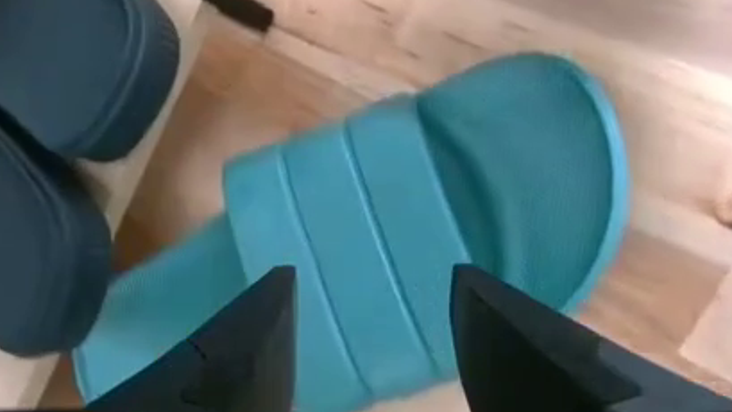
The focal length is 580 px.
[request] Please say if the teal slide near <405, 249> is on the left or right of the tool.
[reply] right
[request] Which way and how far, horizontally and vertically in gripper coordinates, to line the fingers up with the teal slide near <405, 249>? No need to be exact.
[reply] right: 0.01 metres, down: 0.03 metres
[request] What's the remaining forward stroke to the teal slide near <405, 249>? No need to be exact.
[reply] 0.07 metres
